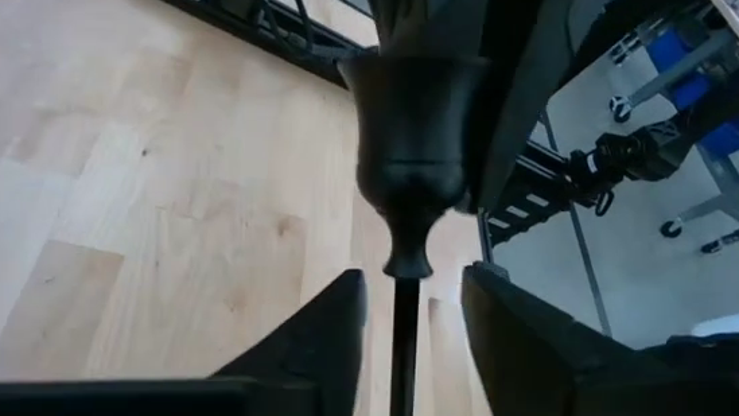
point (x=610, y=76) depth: 4.318m
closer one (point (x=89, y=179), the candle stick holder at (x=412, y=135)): the candle stick holder at (x=412, y=135)
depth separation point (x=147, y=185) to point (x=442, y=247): 0.155m
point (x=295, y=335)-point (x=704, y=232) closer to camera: point (x=295, y=335)
